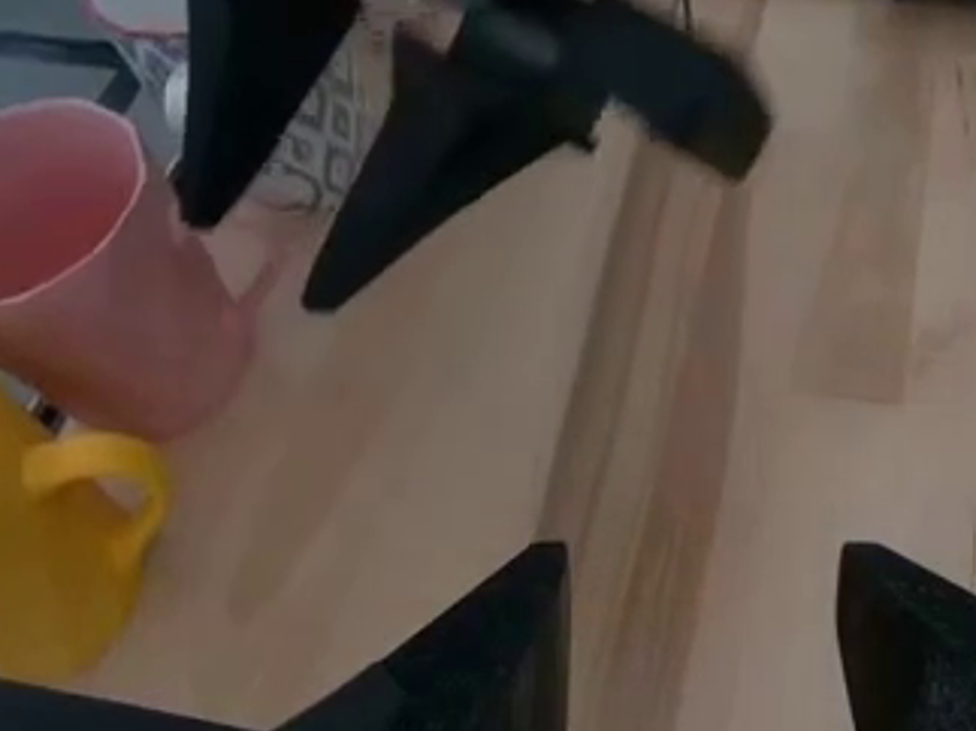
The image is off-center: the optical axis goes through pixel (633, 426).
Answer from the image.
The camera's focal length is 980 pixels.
1. Report the vector from the camera to the pink mug as three numbers in centimeters, with axes x right, y down, z forward.
(-21.3, -6.4, 34.8)
2. Please provide the camera-relative position of the handle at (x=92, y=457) as an (x, y, z) triple in centimeters, using the convention x right, y down, z forward.
(-15.3, 0.8, 27.5)
